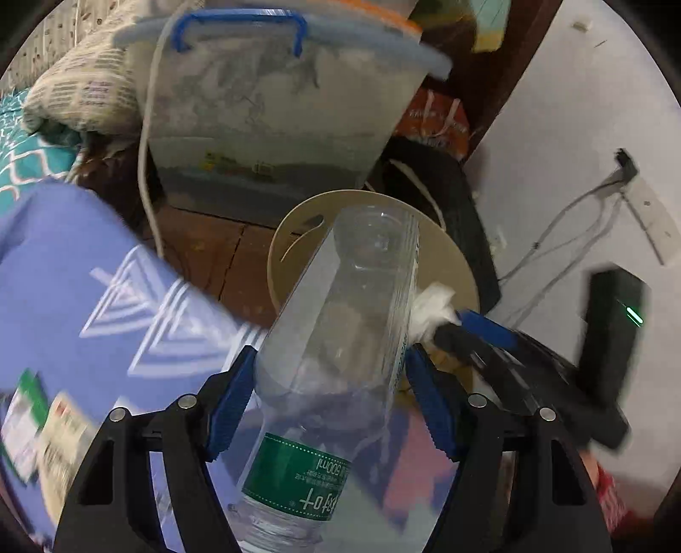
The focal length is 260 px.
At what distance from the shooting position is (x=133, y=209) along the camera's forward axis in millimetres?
374

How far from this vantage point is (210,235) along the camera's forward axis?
463 millimetres

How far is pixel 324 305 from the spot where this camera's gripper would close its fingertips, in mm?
31

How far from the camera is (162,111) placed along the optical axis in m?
0.251

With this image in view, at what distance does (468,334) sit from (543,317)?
2.050 ft

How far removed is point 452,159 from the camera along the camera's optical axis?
0.792 metres

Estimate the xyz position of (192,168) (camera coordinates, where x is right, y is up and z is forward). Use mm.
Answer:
(-234, 195, 356)

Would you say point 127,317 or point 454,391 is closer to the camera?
point 454,391

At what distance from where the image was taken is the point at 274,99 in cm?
25.4

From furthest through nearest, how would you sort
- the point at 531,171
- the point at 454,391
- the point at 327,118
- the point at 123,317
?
the point at 531,171, the point at 327,118, the point at 123,317, the point at 454,391

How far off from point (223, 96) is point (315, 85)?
11.8cm

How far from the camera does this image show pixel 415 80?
233mm

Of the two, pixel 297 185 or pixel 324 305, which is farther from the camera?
pixel 297 185

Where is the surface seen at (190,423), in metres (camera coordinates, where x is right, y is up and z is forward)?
(-0.043, -0.042, 0.063)

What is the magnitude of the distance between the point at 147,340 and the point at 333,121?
12.24 inches

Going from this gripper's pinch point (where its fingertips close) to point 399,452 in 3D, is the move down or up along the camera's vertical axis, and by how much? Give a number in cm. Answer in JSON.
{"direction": "down", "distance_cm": 6.9}

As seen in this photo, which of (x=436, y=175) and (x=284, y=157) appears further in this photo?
(x=436, y=175)

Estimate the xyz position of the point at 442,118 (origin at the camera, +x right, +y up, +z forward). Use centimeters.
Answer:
(42.9, 66.7, 81.4)

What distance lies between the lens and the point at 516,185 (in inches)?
26.77

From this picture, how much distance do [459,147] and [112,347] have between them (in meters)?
1.206

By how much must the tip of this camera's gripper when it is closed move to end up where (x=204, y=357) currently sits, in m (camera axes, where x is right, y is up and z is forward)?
(-0.078, -0.009, 0.012)

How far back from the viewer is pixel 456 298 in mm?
265

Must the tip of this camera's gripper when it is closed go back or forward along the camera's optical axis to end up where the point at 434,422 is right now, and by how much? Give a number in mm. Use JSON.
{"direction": "back", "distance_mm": 52}

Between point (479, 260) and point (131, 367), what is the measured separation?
730 millimetres

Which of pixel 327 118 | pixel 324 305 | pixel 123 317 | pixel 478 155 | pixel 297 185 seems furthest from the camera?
pixel 478 155

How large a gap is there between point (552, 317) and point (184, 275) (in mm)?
851

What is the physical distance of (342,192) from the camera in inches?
10.84
